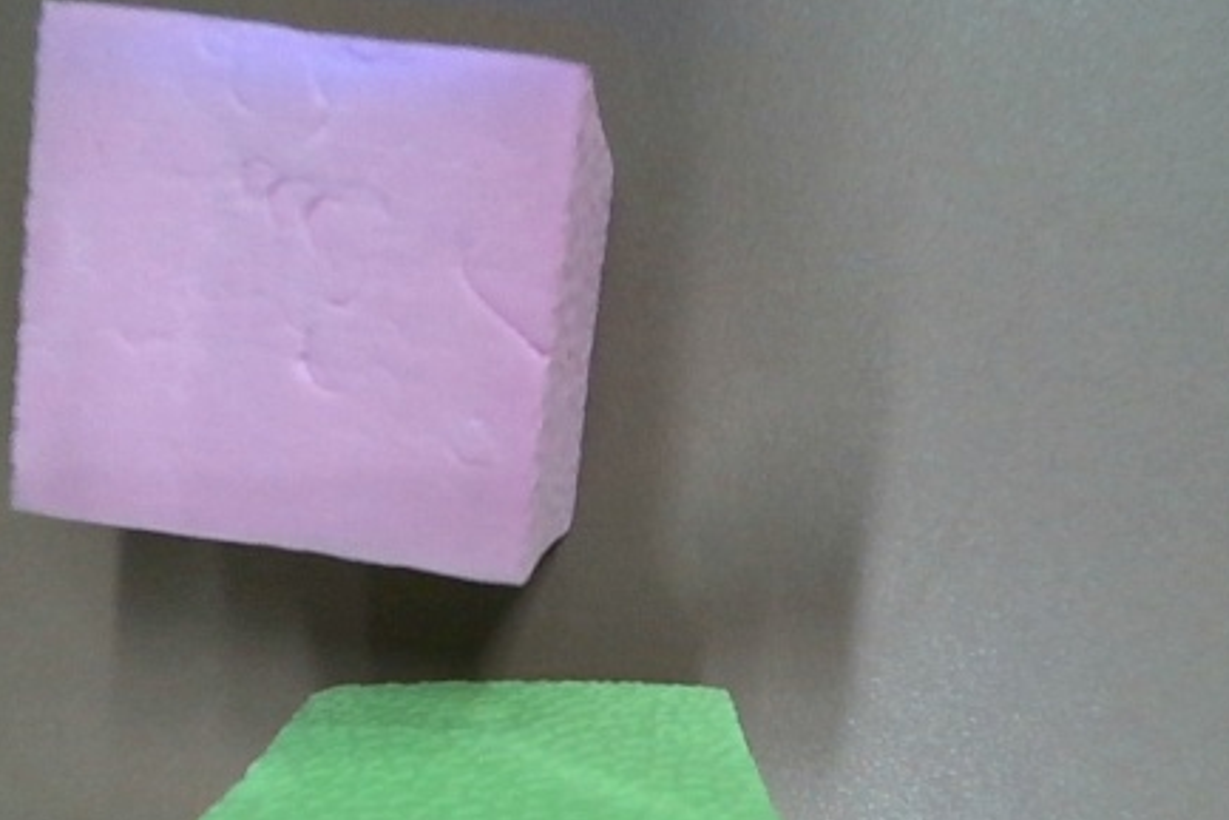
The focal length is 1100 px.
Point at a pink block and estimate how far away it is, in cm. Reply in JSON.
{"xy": [313, 290], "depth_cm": 12.4}
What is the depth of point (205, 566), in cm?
18.9
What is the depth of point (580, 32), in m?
0.174
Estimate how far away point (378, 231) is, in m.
0.122
